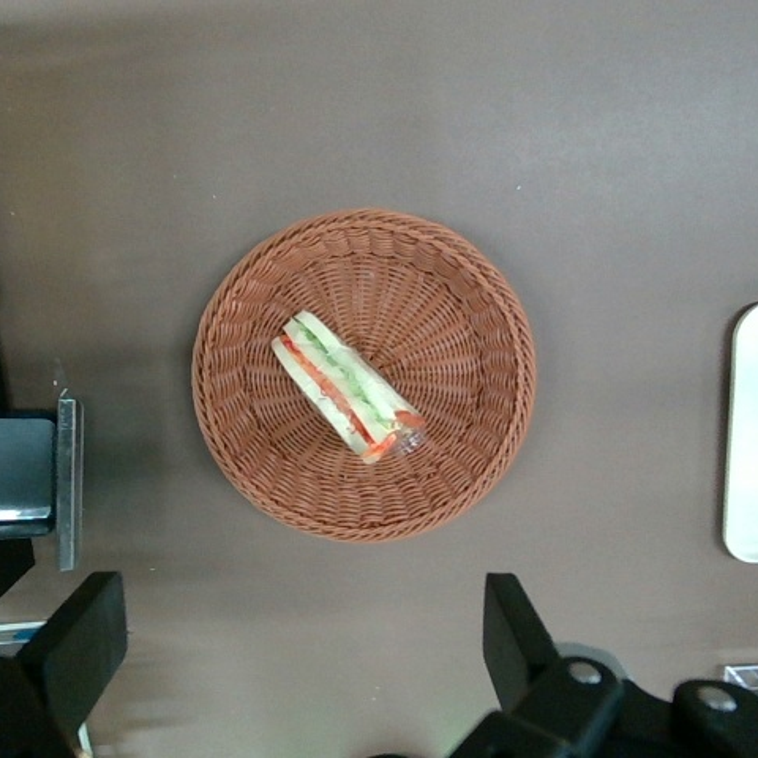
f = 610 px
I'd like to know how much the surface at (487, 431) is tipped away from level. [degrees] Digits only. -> 60
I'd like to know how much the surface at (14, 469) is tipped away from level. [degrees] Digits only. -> 6
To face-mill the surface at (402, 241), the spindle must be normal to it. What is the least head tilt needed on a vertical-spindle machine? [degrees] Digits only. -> 60
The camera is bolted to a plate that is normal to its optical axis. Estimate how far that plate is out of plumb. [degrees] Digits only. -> 76
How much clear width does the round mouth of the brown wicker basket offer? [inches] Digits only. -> 10.7
